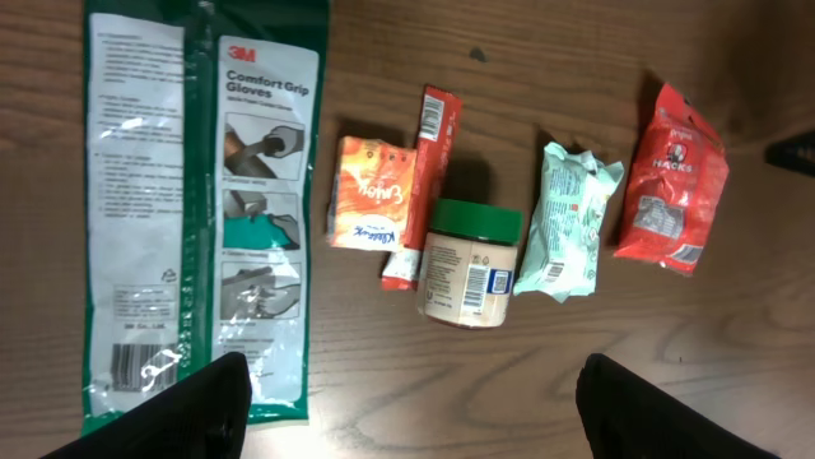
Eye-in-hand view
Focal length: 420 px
Rotate the picture so its left edge becomes the top. Is the green pouch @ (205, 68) now below or above the jar? -> above
From the camera's view, is the claim 'the jar is not left of the green pouch' mistaken? -> no
